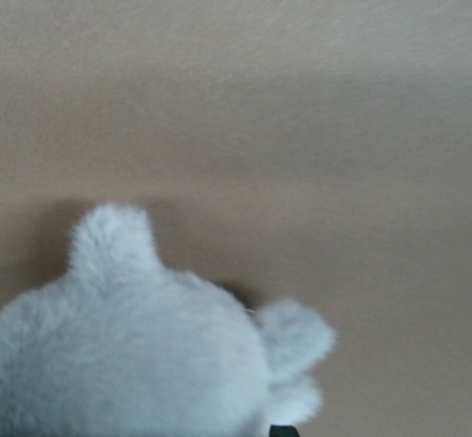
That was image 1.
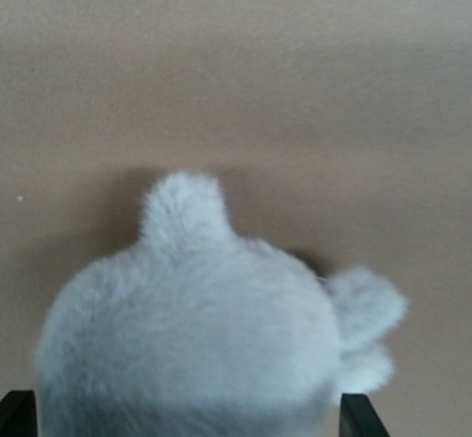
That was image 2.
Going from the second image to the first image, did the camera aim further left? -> no
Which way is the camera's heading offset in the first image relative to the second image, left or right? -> right
